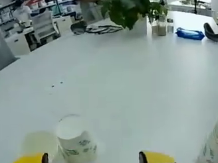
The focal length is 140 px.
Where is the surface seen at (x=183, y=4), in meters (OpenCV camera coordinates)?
(2.112, -2.134, 3.073)

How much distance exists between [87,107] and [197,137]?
0.275 m

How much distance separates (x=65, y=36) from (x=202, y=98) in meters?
1.043

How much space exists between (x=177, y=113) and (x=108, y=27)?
92.7 centimetres

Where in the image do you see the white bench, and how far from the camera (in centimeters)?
[142, 82], 41.3 centimeters

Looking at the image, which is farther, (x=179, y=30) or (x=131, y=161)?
(x=179, y=30)

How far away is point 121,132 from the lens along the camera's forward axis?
10.99 inches

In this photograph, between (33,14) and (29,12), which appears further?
(33,14)

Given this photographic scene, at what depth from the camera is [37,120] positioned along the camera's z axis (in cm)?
33.3

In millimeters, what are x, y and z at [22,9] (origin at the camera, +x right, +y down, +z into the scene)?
(-2370, -2099, 3039)

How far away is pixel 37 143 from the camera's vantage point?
0.594ft

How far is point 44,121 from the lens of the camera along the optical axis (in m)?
0.326

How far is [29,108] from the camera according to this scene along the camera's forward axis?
37.8cm

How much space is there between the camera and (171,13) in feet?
4.826

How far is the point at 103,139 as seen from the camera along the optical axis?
10.63 inches

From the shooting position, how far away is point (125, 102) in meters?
0.350

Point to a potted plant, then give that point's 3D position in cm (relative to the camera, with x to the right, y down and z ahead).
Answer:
(129,5), at (11.2, -38.6, 63.8)

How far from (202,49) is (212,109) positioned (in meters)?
0.401

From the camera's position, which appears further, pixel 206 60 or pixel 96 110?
pixel 206 60
